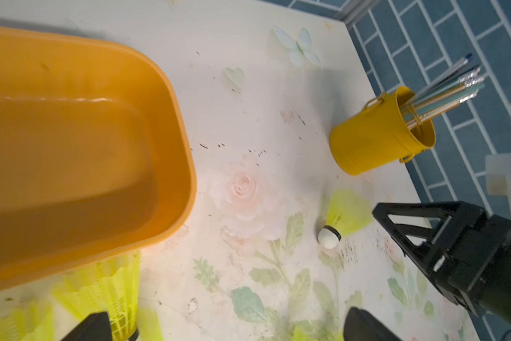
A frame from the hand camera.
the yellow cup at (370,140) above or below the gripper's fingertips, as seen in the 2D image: Above
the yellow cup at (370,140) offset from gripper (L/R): Right 218mm
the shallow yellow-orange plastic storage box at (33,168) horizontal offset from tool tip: Left 168mm
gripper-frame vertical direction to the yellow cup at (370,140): Down
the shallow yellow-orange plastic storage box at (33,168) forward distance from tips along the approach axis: 136mm
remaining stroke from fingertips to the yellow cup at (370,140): 301mm
